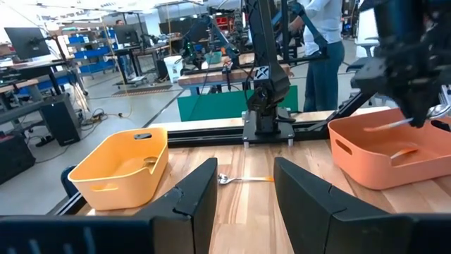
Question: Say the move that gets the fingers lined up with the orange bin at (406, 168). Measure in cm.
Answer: The end effector points straight at the orange bin at (406, 168) after shifting 26.7 centimetres to the right and 12.2 centimetres down.

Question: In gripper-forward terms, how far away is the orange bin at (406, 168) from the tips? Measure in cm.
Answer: Counting only the direction the gripper points, the orange bin at (406, 168) is ahead of the jaw tips by 21.2 centimetres.

